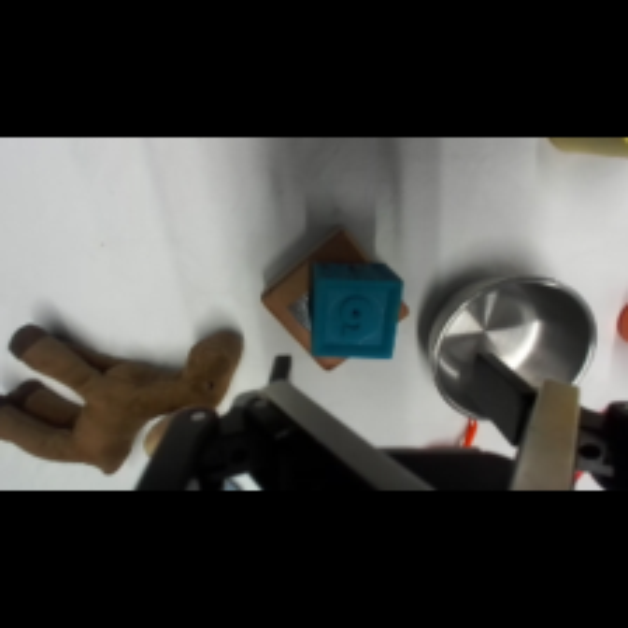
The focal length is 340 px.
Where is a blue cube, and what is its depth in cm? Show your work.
Pixel: (354, 306)
Edges: (312, 311), (399, 311)
Apparent size = 399 − 312 = 87 px
Real size ≈ 5.5 cm
Distance = focal length × real size ÷ apparent size = 340 × 5.5 ÷ 87 = 21.5 cm
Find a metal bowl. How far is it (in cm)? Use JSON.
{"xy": [542, 329], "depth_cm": 30.7}
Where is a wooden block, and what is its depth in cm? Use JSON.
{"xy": [287, 298], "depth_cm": 26.8}
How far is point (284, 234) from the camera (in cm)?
28.8
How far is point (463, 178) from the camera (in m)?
0.28
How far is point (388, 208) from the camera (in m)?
0.28
